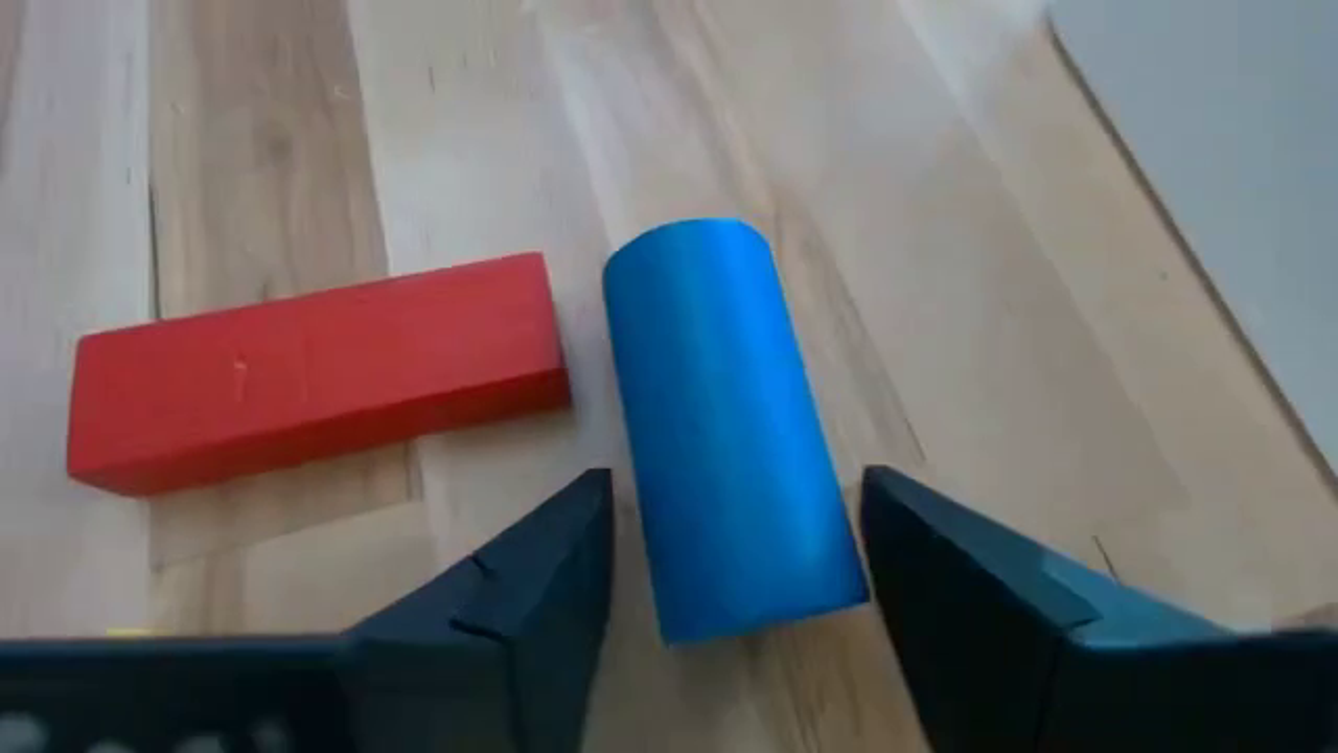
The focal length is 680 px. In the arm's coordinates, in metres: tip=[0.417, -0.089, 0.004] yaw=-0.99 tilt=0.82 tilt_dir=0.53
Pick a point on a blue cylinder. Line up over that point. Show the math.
Blue cylinder: pixel (745, 526)
Spot straight below the gripper: (748, 493)
Offset right in the picture ≈ -0.002 m
Offset up in the picture ≈ -0.008 m
Picture right, in the arm's axes = (cos(yaw), sin(yaw)) = (cos(-0.99), sin(-0.99)) = (0.549, -0.836)
Picture up, in the arm's axes = (-sin(yaw), cos(yaw)) = (0.836, 0.549)
Move = offset right × picture right + offset up × picture up = -0.002 × (0.549, -0.836) + (-0.008) × (0.836, 0.549) = (-0.008, -0.003) m
Goal = tip + move = (0.417, -0.089) + (-0.008, -0.003) = (0.409, -0.092) m
Length of the move = √((-0.008)² + (-0.003)²) = 0.009 m
Lined up before moving (within 0.02 m)? 0.009 < 0.02, so yes
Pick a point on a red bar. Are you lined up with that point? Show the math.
Red bar: pixel (272, 385)
Spot straight below the gripper: (748, 493)
Offset right in the picture ≈ -0.077 m
Offset up in the picture ≈ 0.016 m
Picture right, in the arm's axes = (cos(yaw), sin(yaw)) = (cos(-0.99), sin(-0.99)) = (0.549, -0.836)
Picture up, in the arm's axes = (-sin(yaw), cos(yaw)) = (0.836, 0.549)
Move = offset right × picture right + offset up × picture up = -0.077 × (0.549, -0.836) + 0.016 × (0.836, 0.549) = (-0.029, 0.073) m
Goal = tip + move = (0.417, -0.089) + (-0.029, 0.073) = (0.388, -0.016) m
Length of the move = √((-0.029)² + 0.073²) = 0.079 m
Lined up (within 0.02 m)? 0.079 ≥ 0.02, so no
